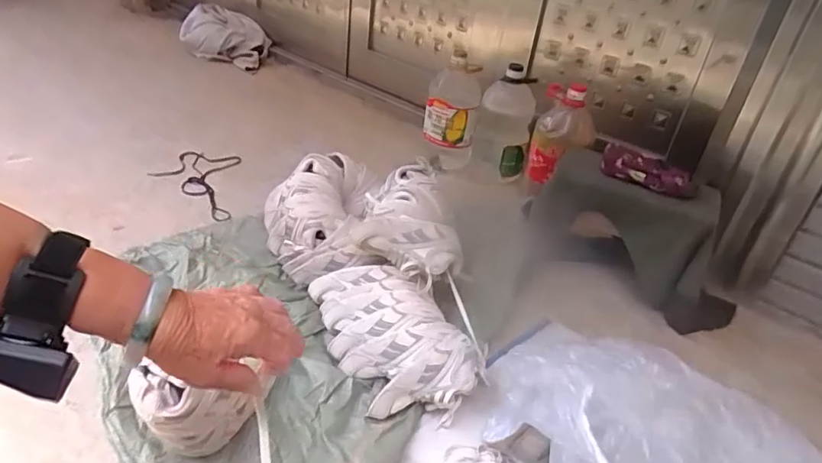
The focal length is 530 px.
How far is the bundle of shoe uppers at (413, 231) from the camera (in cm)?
105.1
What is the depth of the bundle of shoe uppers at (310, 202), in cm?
118.3
